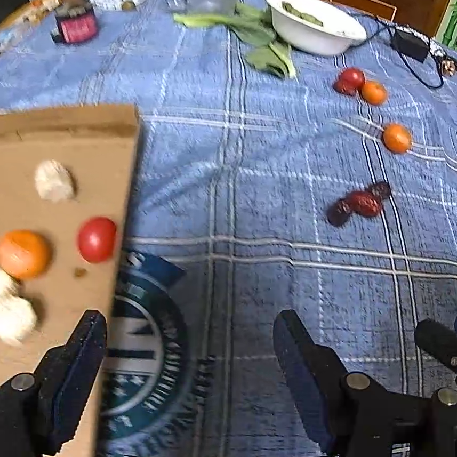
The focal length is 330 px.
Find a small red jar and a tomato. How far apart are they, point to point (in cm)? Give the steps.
Small red jar: at (74, 25), depth ≈ 37.8 cm
Tomato: at (97, 239), depth ≈ 21.1 cm
Gap in the image plane ≈ 31.3 cm
Depth gap = 37.8 − 21.1 = 16.7 cm
Straight-line distance = √(gap in the image plane² + depth gap²) = √(31.3² + 16.7²) = 35.5 cm
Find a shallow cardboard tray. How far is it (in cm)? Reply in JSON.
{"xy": [64, 131], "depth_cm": 28.5}
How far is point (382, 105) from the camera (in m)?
0.340
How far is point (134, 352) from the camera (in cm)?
19.9
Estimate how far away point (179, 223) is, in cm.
25.0
